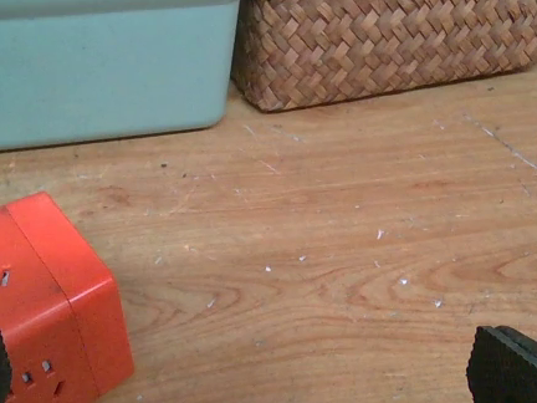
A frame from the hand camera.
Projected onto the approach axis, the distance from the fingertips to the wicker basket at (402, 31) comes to 27.0 centimetres.
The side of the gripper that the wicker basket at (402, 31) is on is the right.
